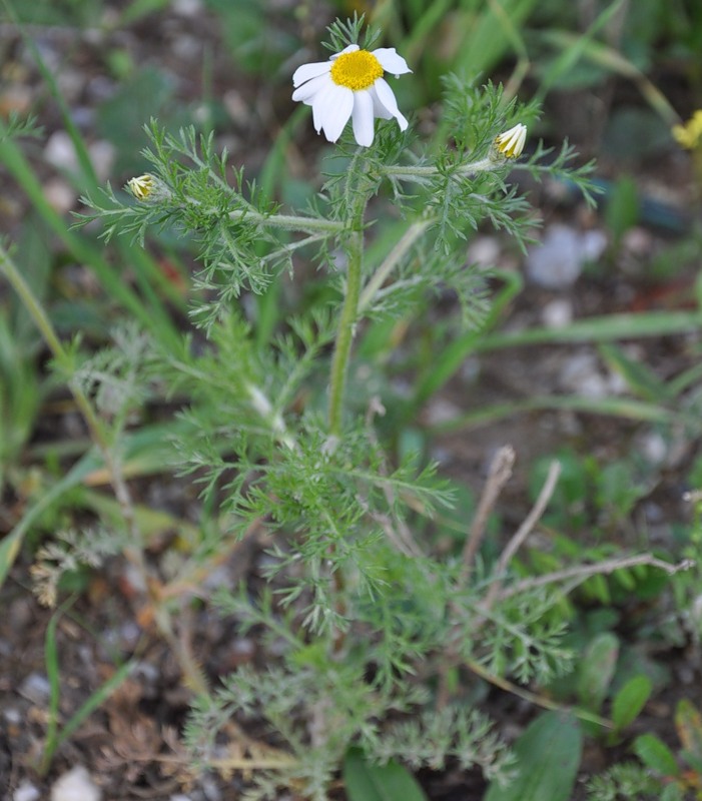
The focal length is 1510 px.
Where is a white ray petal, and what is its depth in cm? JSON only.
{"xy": [335, 110], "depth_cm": 35.3}
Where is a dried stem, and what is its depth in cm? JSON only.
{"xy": [595, 570], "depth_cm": 43.1}
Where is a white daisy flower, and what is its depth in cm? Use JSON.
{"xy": [351, 91], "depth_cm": 35.4}
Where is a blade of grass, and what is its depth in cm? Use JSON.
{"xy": [570, 406], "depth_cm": 57.2}
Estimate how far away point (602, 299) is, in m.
0.629
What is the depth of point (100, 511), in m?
0.526
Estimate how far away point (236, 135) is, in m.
0.650
